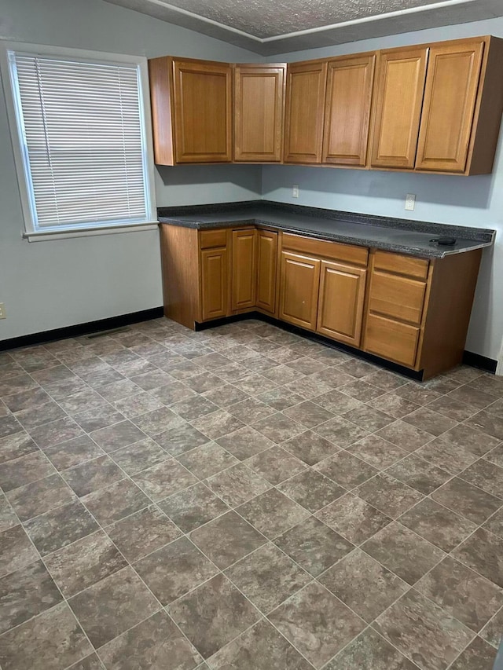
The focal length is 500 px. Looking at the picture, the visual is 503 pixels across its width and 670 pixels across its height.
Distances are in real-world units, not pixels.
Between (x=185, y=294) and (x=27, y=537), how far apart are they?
2.60 m

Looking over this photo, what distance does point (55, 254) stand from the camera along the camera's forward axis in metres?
3.90

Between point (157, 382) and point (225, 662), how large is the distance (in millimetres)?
2058

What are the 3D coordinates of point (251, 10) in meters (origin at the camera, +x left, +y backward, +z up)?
(0.00, -3.56, 2.32)

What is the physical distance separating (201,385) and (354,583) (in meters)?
1.77

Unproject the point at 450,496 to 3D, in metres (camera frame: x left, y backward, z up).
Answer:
(-0.93, -2.33, -0.75)

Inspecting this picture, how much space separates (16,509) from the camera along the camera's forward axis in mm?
2211

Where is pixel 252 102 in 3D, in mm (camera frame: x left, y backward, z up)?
(-10, -4223, 1968)

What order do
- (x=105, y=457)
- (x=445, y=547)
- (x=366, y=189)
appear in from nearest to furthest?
(x=445, y=547)
(x=105, y=457)
(x=366, y=189)

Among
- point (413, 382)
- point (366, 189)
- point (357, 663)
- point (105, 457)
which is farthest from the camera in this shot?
point (366, 189)

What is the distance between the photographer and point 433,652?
1.61 metres

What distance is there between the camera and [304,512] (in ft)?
7.24

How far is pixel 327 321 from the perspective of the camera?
393cm

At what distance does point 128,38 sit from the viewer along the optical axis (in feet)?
12.7

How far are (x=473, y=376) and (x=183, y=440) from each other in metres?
2.13

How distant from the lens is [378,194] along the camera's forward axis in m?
3.99

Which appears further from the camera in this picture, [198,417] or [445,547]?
[198,417]

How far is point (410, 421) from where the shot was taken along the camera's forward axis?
116 inches

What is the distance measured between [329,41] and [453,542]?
3747 millimetres

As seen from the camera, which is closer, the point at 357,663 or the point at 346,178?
the point at 357,663

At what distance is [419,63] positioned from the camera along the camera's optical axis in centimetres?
318

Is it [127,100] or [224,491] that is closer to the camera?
[224,491]

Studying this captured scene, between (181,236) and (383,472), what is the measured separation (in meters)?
2.63
